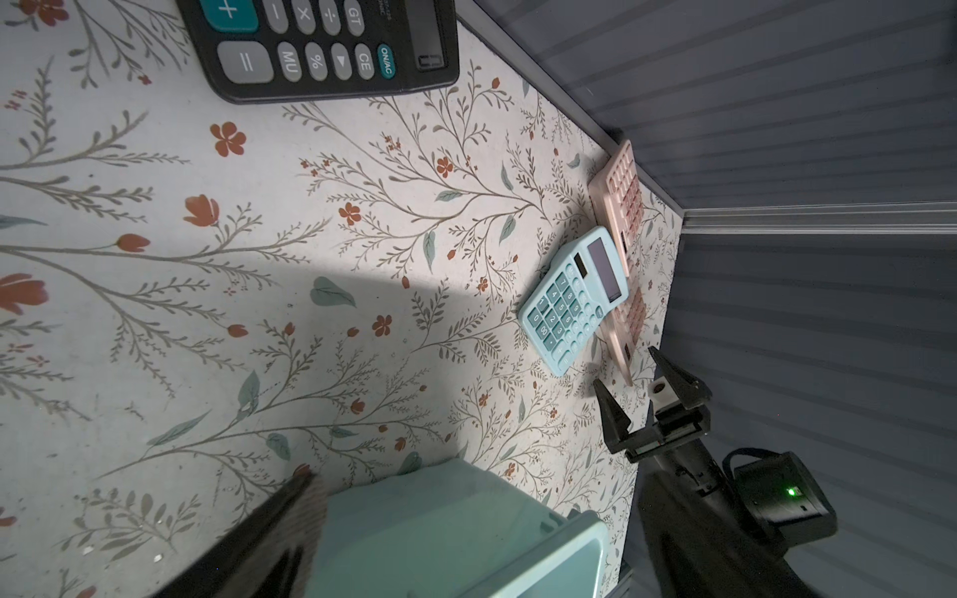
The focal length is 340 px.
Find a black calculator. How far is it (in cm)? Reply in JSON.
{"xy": [277, 51], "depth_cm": 18.0}
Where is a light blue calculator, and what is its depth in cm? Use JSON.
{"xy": [583, 289], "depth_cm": 40.4}
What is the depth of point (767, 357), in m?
0.610
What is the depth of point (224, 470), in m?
0.204
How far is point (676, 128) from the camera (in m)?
0.432
